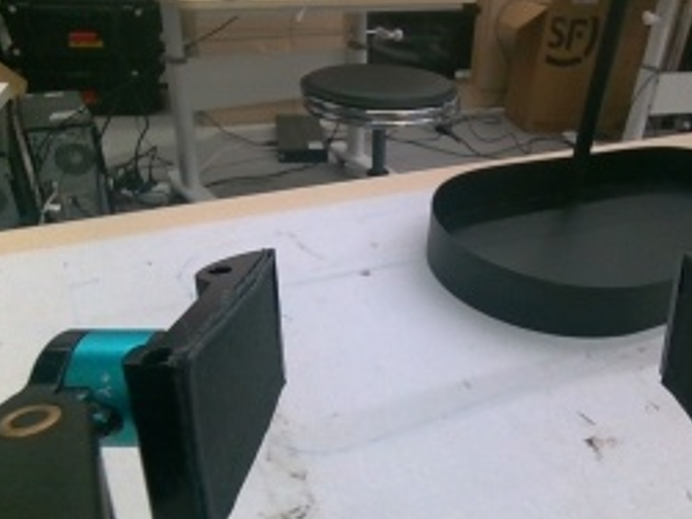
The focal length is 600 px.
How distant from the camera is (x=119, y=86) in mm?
2545

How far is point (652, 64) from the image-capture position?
2.148 metres

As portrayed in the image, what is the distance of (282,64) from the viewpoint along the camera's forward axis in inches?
71.90

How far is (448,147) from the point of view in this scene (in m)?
2.457

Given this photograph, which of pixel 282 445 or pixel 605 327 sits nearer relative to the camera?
pixel 282 445

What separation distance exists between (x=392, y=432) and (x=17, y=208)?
1.333 meters

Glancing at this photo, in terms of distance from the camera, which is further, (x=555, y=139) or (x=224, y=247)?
(x=555, y=139)

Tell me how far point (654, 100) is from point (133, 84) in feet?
6.634

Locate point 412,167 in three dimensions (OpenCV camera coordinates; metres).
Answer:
(0.252, -0.341, 2.224)

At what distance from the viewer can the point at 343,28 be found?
1945 mm

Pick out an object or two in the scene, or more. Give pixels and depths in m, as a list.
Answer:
- tray (552, 296): 0.277 m

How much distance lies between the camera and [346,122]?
1.131 m

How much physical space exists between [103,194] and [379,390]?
1472 millimetres

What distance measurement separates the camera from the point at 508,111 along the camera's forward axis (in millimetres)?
2854

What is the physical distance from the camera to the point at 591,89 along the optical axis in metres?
0.389

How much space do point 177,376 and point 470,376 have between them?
207 millimetres

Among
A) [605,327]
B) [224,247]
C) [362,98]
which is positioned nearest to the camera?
[605,327]

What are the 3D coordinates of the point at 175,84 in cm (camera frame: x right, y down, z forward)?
(-45.1, -47.0, 170.0)
